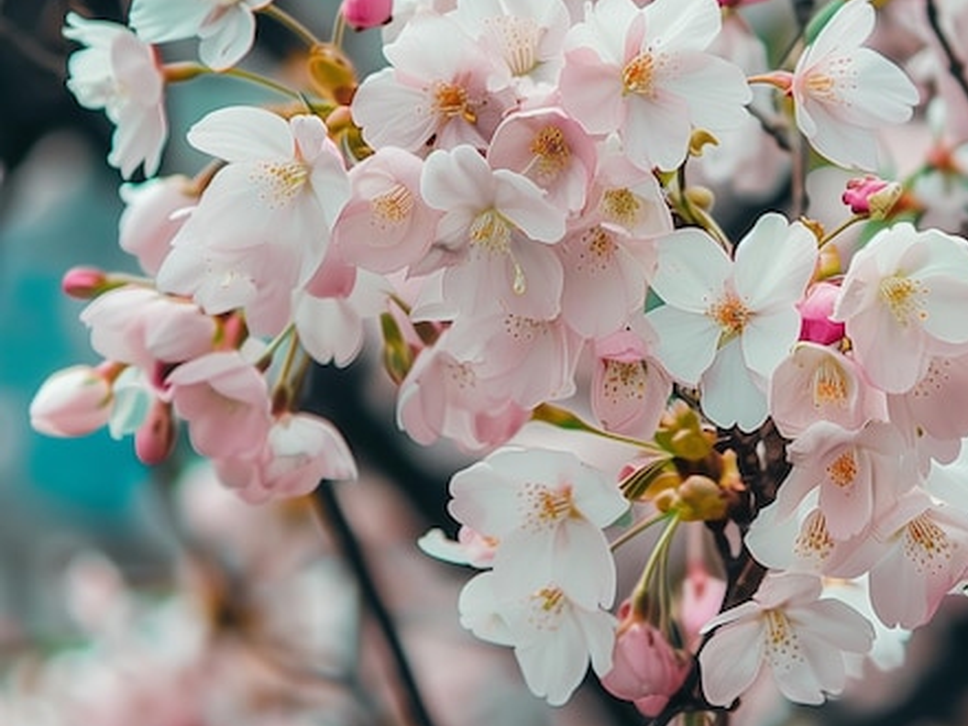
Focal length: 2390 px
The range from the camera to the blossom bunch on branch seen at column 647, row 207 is 37 centimeters.
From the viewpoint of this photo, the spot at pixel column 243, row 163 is 38 centimeters away.
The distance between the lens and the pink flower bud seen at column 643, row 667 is 39 centimeters.
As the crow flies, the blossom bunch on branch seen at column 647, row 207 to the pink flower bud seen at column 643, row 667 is 8 centimeters.
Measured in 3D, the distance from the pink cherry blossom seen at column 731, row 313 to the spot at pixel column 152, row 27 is 12 centimeters.
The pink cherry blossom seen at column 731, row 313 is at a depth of 37 centimeters.
